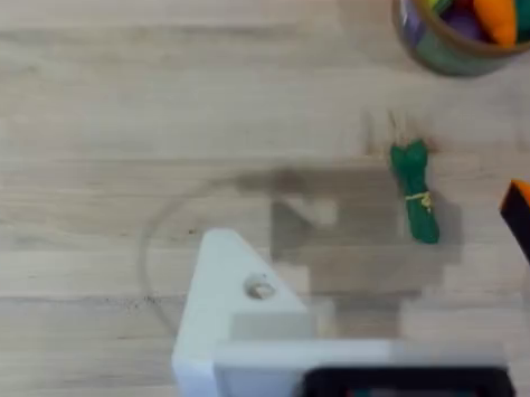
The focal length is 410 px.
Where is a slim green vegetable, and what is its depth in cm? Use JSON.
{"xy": [415, 190], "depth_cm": 39.8}
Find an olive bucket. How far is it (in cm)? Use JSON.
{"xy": [476, 27], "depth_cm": 37.5}
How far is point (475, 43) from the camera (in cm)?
34.9
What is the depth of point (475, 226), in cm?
41.5
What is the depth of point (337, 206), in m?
0.419
